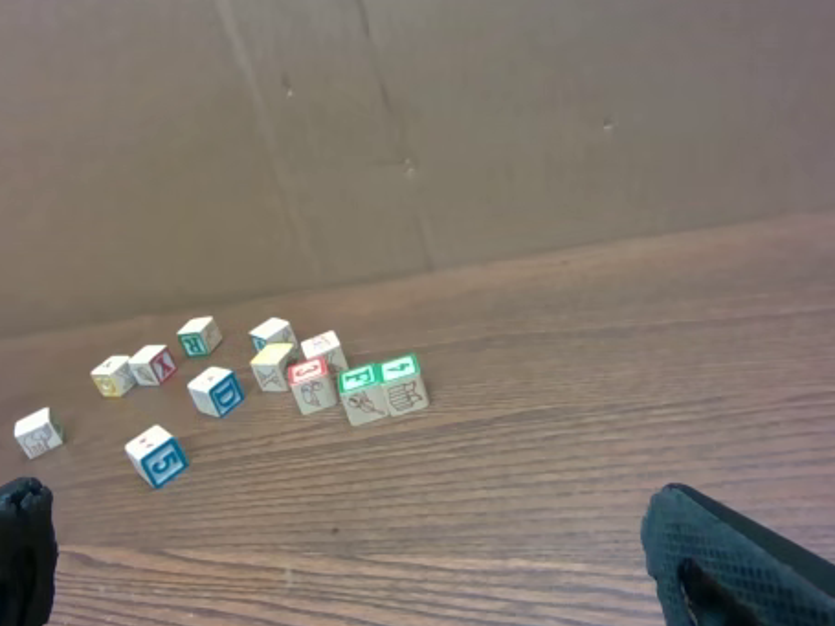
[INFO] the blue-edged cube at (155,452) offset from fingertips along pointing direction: 27.9 cm
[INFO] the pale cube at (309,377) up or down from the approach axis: Down
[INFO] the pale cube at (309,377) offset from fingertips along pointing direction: 32.5 cm
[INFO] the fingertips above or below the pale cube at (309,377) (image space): Below
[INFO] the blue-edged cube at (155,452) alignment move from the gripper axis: Left 15.7 cm, then down 21.8 cm
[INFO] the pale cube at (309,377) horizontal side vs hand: Left
